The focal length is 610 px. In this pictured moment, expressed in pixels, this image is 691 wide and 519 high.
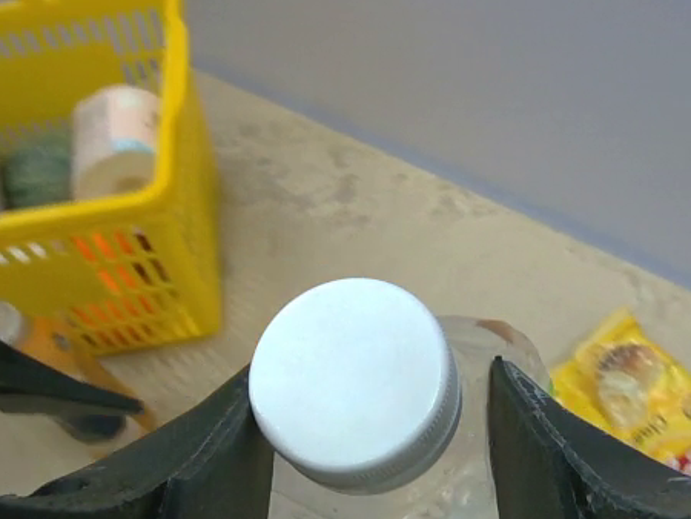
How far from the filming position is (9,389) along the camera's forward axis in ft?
0.898

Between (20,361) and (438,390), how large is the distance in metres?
0.240

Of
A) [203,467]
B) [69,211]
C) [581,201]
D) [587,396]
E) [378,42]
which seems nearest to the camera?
[203,467]

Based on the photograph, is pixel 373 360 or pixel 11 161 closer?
pixel 373 360

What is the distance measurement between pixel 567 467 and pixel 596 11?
50.0 centimetres

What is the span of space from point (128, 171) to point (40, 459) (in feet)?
0.946

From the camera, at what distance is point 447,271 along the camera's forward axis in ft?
2.148

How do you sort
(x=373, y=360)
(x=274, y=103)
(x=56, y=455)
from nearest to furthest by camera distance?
1. (x=373, y=360)
2. (x=56, y=455)
3. (x=274, y=103)

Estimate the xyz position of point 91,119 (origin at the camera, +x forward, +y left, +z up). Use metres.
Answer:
(0.614, 0.246, 0.136)

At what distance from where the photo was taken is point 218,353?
629mm

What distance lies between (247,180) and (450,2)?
331mm

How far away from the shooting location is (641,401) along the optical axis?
515mm

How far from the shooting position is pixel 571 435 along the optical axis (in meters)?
0.090

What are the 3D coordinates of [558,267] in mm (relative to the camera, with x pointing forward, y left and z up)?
(638, -230, -9)

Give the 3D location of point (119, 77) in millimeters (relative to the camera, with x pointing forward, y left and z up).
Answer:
(685, 245, 196)

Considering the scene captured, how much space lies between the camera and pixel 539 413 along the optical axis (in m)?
0.101

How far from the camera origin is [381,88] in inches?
28.39

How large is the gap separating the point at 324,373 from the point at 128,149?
518mm

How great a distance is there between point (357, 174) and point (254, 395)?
65.8 centimetres

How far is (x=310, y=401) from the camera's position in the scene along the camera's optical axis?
0.361ft

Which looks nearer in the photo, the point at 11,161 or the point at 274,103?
the point at 11,161

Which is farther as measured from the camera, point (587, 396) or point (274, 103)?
point (274, 103)

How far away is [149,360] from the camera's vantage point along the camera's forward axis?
0.636 m
